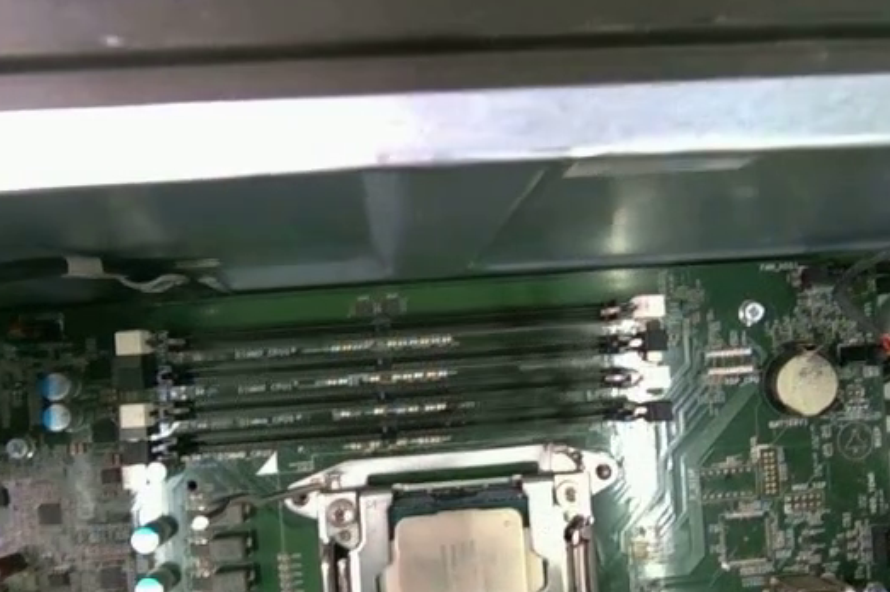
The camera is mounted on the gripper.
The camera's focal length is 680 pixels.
Prompt: Would rotating the camera to the right push the coin battery @ x=802, y=376 further from the centre of view? Answer in JSON.
Response: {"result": "no"}

Prompt: If the photo were flipped upside down, which of the coin battery @ x=802, y=376 or the thin locking lever would end up nearer the bottom edge? Answer in JSON.
Response: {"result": "the coin battery"}

Prompt: Sweeping your eyes right to left across the picture, which one do you see second, the thin locking lever or the coin battery @ x=802, y=376? Answer in JSON.
Response: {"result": "the thin locking lever"}

Prompt: Would the horizontal pixel coordinate of the centre be larger than that of the silver cpu cover @ x=579, y=552? Answer in JSON.
Response: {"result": "no"}

